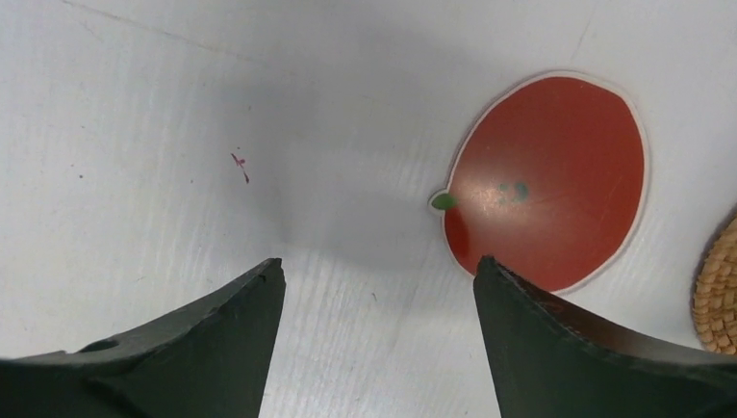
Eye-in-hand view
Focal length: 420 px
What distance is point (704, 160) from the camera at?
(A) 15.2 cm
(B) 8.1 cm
A
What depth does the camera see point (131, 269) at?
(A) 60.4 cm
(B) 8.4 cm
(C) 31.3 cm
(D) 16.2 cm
D
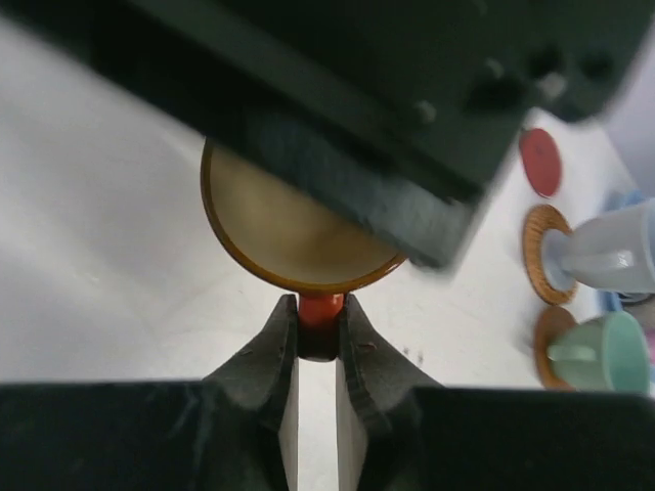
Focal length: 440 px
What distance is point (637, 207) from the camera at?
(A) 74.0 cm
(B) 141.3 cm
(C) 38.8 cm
C
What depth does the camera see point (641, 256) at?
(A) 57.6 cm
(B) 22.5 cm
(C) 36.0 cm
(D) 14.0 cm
C
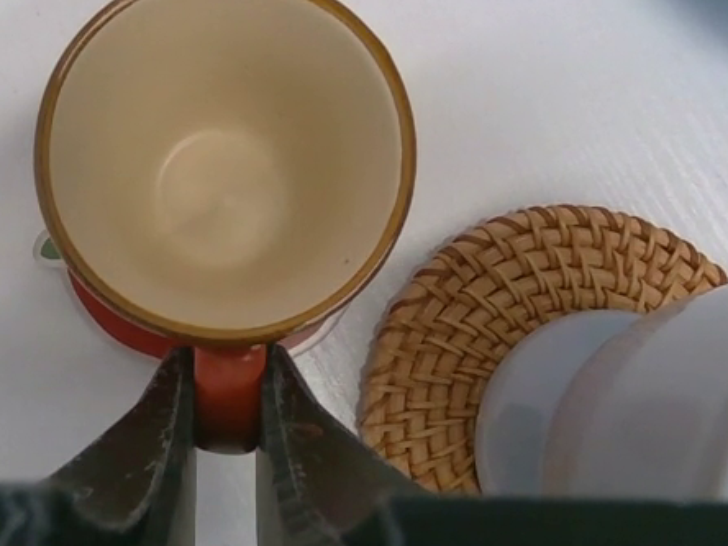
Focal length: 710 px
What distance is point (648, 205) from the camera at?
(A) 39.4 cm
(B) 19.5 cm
B
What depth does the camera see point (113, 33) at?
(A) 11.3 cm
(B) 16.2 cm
A
